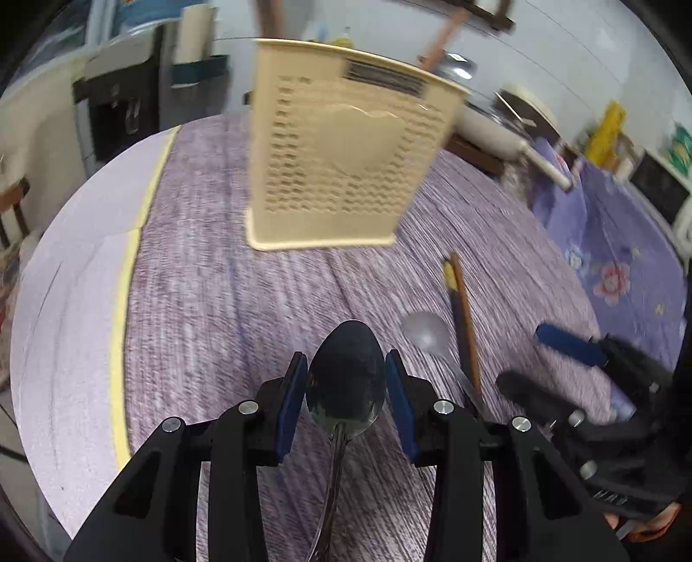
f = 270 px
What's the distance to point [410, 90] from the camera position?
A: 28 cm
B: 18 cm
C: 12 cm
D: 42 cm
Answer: C
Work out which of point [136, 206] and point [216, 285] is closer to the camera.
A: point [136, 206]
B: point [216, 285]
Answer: B
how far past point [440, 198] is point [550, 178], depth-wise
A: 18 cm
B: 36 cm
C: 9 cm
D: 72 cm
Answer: A
